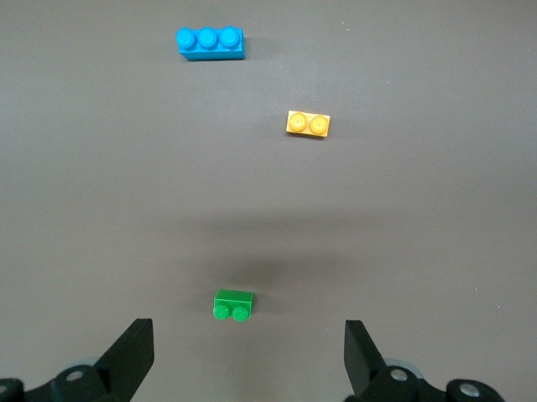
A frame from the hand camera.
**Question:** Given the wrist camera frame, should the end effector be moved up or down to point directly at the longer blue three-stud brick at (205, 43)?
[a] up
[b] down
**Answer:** [a]

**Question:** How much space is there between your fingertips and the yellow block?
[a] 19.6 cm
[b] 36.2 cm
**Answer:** [b]

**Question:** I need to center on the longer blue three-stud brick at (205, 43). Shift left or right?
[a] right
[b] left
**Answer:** [b]

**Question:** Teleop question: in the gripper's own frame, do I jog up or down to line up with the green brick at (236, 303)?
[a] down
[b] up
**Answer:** [a]

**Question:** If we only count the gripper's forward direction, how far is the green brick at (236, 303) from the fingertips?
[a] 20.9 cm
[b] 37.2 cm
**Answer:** [b]

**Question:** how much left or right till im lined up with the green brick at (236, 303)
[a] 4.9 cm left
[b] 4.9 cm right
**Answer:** [a]

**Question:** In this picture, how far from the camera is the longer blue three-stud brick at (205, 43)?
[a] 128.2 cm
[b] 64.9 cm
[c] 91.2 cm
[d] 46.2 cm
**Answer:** [d]

